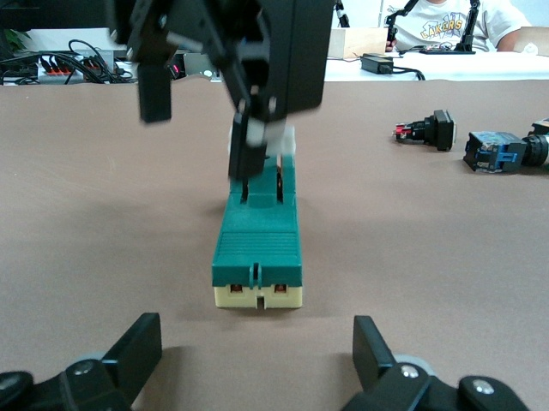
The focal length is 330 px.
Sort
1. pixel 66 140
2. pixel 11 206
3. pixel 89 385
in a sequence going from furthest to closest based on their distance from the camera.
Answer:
pixel 66 140
pixel 11 206
pixel 89 385

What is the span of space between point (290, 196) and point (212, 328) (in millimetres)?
88

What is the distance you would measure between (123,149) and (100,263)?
0.669 feet

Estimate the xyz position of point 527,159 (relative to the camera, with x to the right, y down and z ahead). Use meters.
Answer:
(0.237, -0.047, 0.311)

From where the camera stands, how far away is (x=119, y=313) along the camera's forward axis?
166mm

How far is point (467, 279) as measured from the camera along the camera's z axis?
0.611 ft

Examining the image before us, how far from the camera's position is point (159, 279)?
188 mm

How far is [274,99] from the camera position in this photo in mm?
158

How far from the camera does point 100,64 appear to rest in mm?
772

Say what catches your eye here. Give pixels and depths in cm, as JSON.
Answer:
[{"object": "lever", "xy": [276, 142], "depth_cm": 19.4}]

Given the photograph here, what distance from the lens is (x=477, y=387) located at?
9.6 centimetres

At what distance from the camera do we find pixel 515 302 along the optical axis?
0.171m

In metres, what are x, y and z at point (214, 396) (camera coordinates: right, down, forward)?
(-0.025, 0.074, 0.129)

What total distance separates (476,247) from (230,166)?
0.536ft

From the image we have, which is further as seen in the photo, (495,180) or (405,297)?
(495,180)

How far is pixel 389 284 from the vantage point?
0.600 feet

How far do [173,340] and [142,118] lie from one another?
149 millimetres

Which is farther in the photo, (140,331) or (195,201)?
(195,201)
